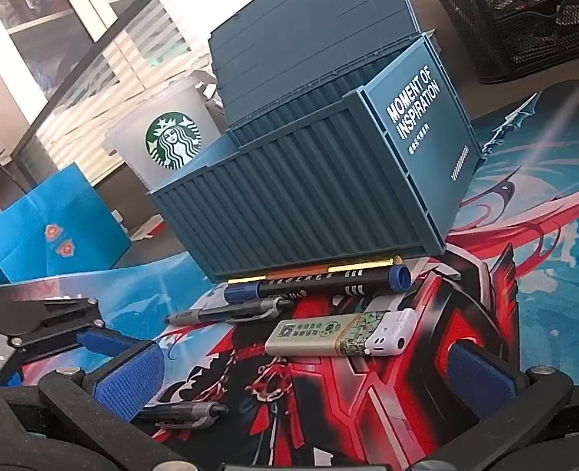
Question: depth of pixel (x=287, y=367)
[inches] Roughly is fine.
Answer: Roughly 9 inches from the viewpoint.

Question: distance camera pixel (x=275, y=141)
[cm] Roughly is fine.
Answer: It's about 24 centimetres away.

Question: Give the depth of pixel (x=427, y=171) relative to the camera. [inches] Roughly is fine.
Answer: 9 inches.

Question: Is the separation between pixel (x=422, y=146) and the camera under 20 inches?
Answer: yep

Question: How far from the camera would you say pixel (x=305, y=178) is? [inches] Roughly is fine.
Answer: It's roughly 10 inches from the lens.

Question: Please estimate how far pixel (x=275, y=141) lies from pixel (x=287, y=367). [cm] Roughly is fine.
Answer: That's roughly 12 centimetres.

